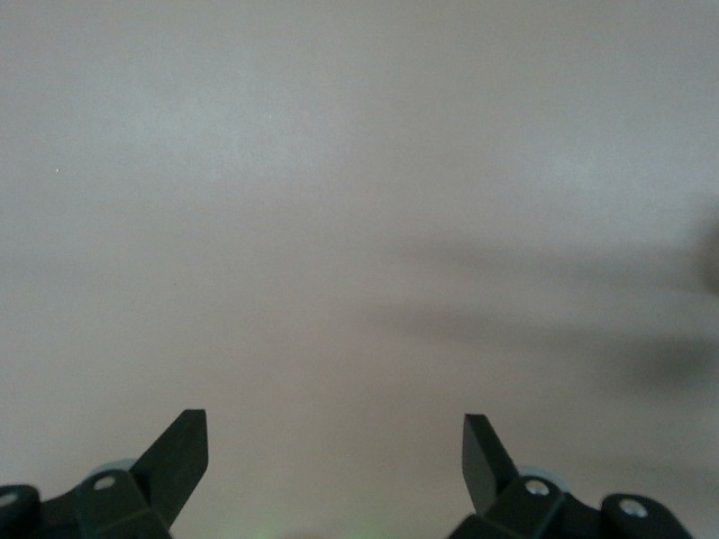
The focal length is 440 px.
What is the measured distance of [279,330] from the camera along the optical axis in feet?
1.986

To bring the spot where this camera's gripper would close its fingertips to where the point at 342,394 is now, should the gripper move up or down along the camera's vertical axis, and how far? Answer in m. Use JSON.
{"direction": "down", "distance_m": 0.110}

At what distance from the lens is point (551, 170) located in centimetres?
57.0

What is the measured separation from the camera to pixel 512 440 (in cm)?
63.7

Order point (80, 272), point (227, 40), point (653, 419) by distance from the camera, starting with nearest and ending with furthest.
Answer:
point (227, 40)
point (80, 272)
point (653, 419)

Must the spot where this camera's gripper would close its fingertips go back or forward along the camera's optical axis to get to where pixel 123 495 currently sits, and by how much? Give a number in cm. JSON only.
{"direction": "back", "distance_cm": 6.3}

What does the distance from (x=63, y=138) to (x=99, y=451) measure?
17.49 inches

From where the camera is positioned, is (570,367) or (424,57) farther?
(570,367)

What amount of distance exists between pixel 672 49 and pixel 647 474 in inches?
23.37

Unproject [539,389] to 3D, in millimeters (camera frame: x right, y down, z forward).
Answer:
(254, 165, 624)

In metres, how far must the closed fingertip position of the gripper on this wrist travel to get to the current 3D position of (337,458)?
0.522

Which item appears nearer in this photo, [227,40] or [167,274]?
[227,40]

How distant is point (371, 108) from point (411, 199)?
0.416ft

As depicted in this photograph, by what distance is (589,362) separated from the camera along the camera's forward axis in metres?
0.617

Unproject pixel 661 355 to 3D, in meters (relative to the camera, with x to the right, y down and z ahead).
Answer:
(0.426, 0.116, 0.617)

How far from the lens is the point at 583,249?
1.934 ft

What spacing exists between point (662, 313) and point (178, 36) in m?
0.743

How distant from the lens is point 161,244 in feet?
1.910

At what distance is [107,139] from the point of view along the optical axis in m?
0.557

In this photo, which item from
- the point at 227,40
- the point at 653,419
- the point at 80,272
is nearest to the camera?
the point at 227,40

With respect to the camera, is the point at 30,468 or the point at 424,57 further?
the point at 30,468

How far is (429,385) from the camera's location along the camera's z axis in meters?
0.621

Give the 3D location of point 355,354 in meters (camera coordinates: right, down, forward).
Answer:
(-0.010, 0.112, 0.612)

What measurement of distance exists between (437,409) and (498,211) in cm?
29.2

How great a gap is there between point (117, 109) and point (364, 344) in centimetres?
44.5

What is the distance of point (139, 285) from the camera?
592mm

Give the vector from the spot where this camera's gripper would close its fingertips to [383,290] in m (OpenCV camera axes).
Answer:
(0.038, -0.040, 0.432)
